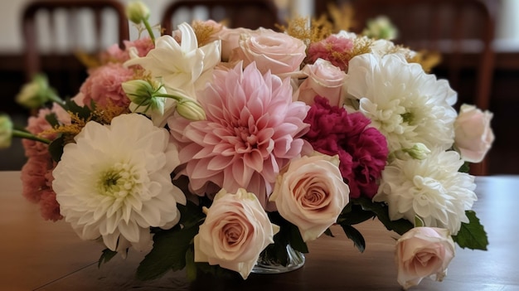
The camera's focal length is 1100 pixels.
From the viewpoint of this photo, the white lily at [181, 61] is 1046 mm away.
The camera is separated from the cream rose at [234, 232] by 959 mm.
The cream rose at [234, 232] measures 68 mm across.
The true width of the white flower at [118, 181] is 121 mm.
